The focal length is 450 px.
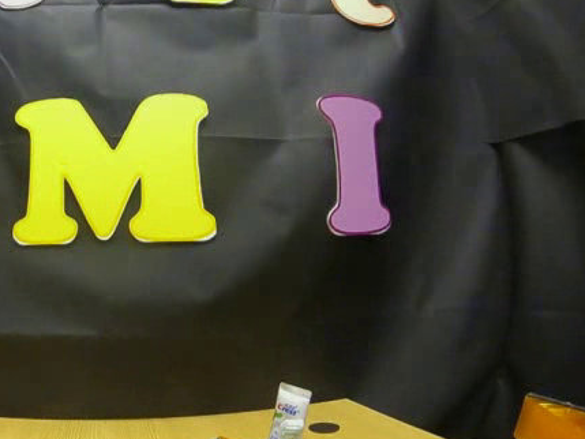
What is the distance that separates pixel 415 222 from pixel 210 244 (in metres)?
0.59

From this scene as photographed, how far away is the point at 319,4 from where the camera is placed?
1.30m

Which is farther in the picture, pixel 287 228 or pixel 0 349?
pixel 287 228

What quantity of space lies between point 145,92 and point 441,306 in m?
1.00

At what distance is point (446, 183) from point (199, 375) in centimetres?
90.0

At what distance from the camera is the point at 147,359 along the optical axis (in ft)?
2.84

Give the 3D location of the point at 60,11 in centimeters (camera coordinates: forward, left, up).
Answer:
(95.3, 54.6, 67.2)

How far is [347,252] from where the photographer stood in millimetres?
1119

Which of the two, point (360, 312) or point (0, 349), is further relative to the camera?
point (360, 312)

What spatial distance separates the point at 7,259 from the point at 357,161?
915 mm

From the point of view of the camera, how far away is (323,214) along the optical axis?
1.10 meters

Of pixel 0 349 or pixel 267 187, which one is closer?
pixel 0 349

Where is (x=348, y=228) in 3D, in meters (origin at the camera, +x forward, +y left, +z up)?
(1.116, -0.145, -0.022)

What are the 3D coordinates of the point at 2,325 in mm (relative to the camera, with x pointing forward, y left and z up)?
(752, 607, -256)

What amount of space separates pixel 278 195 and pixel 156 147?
0.31m

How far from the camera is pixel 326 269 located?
3.577ft

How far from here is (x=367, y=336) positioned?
1.12 meters

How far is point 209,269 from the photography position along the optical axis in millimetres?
950

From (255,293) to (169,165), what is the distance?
1.260 feet

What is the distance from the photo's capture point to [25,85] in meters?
0.88

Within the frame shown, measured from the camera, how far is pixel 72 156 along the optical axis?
0.88 m
